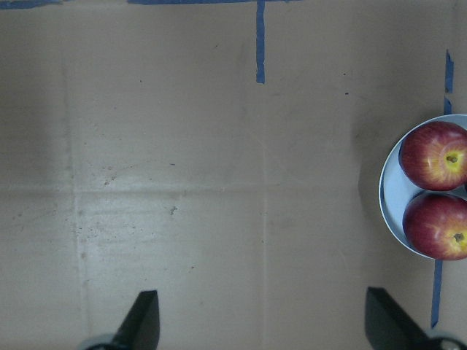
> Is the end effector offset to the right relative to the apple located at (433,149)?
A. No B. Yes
A
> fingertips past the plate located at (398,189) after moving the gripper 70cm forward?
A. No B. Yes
B
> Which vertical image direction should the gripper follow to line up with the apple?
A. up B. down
A
